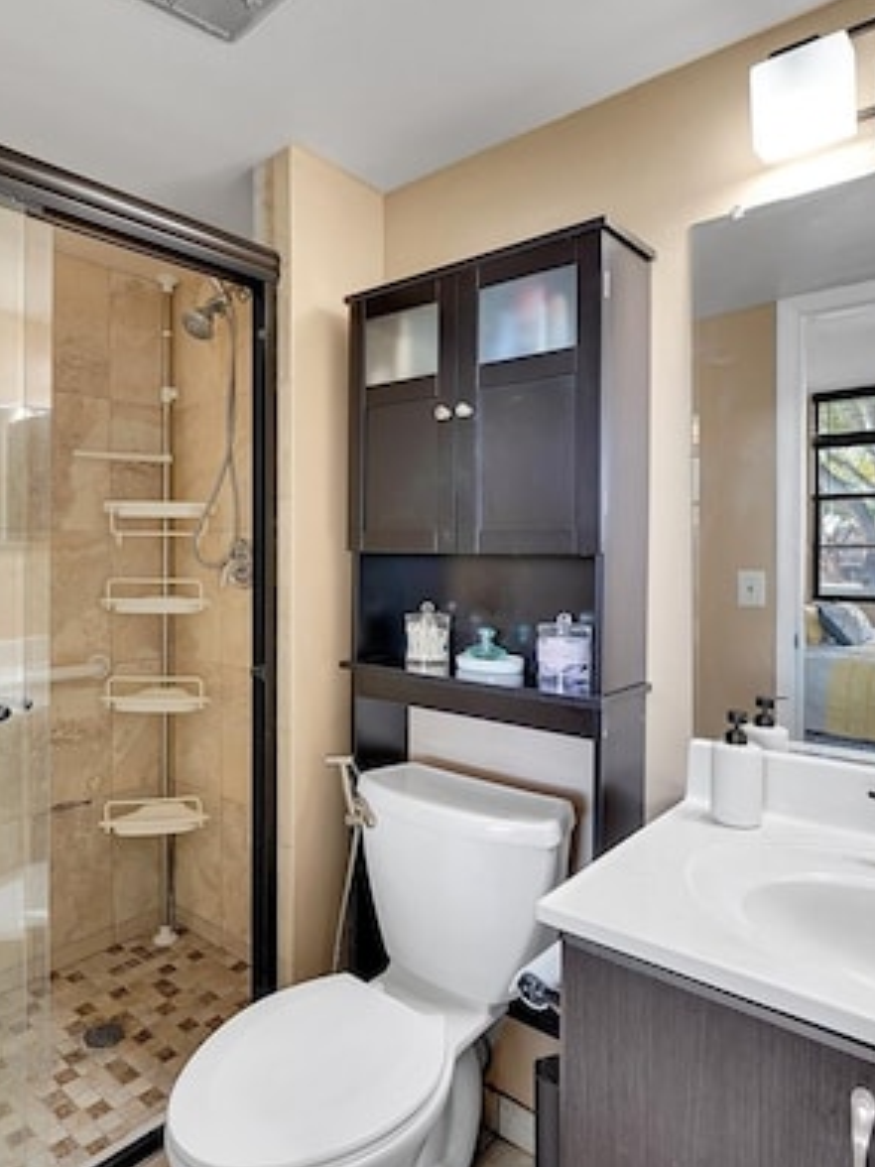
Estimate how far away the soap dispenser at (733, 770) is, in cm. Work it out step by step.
Endpoints: (738, 712), (735, 828)
Actual size: about 19.6 cm
Size in pixels = sqrt((738 - 735)^2 + (828 - 712)^2) = 116 px
Focal length: about 750 px
Depth = focal length * actual size / size in pixels = 750 * 19.6 / 116 = 126.7 cm
